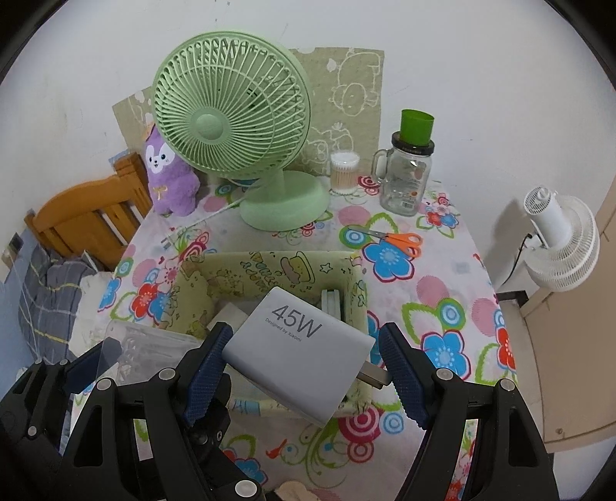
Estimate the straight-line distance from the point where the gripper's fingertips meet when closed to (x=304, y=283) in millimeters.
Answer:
139

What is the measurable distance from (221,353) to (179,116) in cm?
26.9

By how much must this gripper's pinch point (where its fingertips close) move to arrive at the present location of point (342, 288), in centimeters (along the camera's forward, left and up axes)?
(14.2, -4.0, 0.8)

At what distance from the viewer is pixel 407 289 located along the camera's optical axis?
31.4 centimetres

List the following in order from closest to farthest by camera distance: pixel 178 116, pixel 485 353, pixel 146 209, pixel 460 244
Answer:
pixel 178 116 < pixel 485 353 < pixel 460 244 < pixel 146 209

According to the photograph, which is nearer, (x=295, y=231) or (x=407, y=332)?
(x=407, y=332)

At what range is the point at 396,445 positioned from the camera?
0.191 metres

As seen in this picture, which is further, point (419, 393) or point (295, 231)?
point (295, 231)

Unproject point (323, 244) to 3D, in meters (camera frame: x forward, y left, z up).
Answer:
(0.376, -0.028, 0.032)

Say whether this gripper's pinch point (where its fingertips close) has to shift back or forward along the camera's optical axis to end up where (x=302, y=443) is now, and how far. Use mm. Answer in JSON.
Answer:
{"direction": "forward", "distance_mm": 76}

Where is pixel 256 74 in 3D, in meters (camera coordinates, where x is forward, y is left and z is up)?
(0.171, 0.048, 0.182)

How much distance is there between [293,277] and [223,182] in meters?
0.377

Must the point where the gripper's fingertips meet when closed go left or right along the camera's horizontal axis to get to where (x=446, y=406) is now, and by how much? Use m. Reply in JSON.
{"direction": "right", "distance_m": 0.042}

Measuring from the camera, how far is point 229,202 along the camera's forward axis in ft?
1.541

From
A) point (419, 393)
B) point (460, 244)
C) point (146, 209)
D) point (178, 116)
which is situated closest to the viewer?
point (419, 393)

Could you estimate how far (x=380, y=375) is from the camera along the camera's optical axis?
0.328 feet

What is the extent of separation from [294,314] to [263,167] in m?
0.242

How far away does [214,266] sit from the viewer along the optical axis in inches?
10.11

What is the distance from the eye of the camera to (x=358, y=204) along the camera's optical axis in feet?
1.417

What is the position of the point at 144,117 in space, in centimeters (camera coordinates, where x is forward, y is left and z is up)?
(36.4, 36.6, 33.0)

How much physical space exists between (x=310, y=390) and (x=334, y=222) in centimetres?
34.5

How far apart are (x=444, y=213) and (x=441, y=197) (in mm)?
56

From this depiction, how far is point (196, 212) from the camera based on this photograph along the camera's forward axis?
0.461 meters

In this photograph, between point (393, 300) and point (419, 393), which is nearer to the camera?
point (419, 393)

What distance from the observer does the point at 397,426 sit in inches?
8.09

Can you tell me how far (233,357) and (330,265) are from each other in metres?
0.167

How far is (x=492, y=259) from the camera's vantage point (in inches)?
27.99
